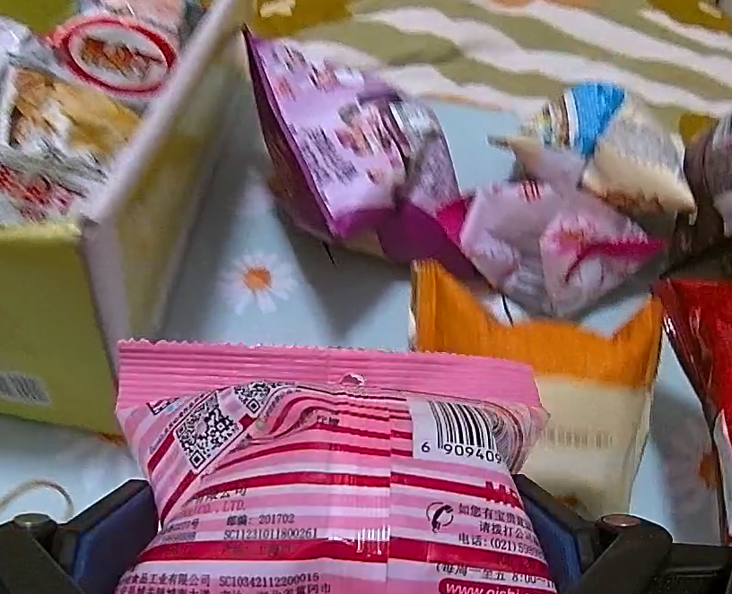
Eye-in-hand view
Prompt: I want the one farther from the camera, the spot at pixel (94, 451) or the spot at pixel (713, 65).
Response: spot at pixel (713, 65)

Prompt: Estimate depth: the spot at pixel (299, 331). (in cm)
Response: 31.9

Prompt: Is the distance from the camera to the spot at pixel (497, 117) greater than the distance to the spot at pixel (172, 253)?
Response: yep

